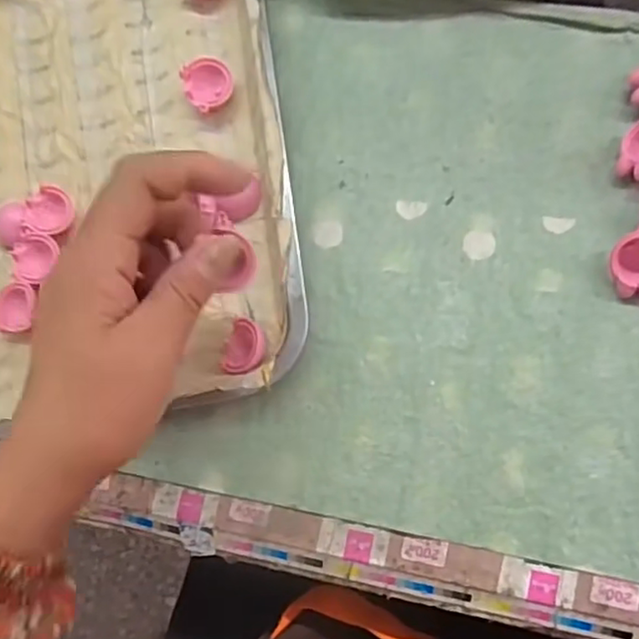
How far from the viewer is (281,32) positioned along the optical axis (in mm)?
418

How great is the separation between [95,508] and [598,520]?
0.27 meters

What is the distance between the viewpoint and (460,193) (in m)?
0.37

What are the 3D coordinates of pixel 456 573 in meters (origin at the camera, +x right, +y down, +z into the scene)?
(0.071, 0.131, 0.317)

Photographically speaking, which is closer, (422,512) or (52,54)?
(422,512)

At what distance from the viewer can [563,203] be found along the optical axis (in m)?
0.36

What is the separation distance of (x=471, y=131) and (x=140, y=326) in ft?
0.73

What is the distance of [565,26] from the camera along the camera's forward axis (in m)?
0.39

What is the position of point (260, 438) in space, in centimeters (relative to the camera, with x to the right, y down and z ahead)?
(-3.3, 6.6, 35.1)

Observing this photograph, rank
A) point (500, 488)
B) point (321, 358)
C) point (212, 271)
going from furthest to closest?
point (321, 358) > point (500, 488) > point (212, 271)

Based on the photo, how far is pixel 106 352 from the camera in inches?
10.09

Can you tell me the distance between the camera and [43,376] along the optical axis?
0.842ft

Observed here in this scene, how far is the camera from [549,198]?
36.3 cm

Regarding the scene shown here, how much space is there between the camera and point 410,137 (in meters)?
0.39

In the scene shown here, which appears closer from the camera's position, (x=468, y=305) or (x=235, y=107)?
(x=468, y=305)

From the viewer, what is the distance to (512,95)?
0.38 meters

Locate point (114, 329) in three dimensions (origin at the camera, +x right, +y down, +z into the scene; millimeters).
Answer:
(-81, 5, 259)

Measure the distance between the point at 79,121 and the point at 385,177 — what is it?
0.642 feet

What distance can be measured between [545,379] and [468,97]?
16.6 cm

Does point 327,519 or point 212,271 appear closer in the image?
point 212,271

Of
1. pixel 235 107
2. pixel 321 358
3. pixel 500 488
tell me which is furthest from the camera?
pixel 235 107

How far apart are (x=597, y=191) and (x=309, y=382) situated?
7.30 inches

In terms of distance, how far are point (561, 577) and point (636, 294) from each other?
5.91 inches
